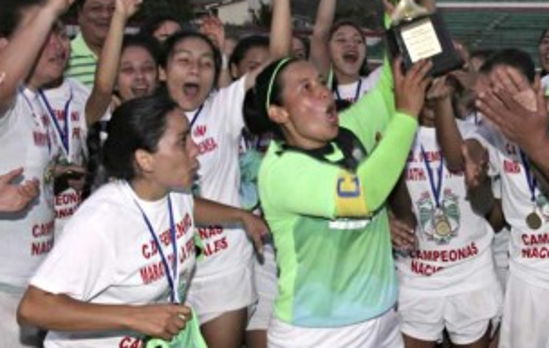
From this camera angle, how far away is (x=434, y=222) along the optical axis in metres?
4.33

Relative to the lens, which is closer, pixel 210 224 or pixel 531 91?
pixel 531 91

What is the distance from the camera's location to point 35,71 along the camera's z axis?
402cm

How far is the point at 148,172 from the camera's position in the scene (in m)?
3.06

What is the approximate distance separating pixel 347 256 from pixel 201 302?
1412 millimetres

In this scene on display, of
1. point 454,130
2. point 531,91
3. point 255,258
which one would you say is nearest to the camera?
point 531,91

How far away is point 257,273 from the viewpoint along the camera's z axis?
4.95 metres

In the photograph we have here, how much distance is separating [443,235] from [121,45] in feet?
7.15

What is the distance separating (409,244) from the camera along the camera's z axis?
3.93m

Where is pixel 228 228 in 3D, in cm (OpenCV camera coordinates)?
(-26, 31, 440)

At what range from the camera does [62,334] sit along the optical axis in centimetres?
314

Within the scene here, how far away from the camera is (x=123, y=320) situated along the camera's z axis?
9.16ft

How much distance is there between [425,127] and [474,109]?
617 millimetres

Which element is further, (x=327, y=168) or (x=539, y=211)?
(x=539, y=211)

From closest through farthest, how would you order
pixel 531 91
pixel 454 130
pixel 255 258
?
pixel 531 91 < pixel 454 130 < pixel 255 258

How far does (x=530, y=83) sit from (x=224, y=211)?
1.70 metres

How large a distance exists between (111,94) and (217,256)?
3.63 ft

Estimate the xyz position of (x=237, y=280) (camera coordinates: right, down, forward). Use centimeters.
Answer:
(-21, 60, 438)

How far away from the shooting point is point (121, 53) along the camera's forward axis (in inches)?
182

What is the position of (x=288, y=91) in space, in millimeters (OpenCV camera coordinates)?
(57, -349, 3165)

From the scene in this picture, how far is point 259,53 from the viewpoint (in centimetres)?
500

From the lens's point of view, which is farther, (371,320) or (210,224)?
(210,224)

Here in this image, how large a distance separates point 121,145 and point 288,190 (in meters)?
0.69
